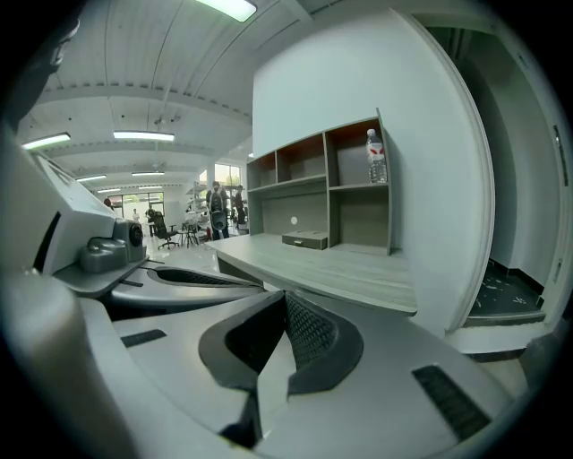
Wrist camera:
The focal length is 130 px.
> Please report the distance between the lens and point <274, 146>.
about 82.2 cm
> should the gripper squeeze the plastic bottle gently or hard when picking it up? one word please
gently
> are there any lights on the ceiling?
yes, several
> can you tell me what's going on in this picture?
a fisheye view past a robot's gripper shows a desk with shelves against a pale wall, with a bright open office space off to the left.
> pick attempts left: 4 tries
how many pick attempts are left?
4 tries
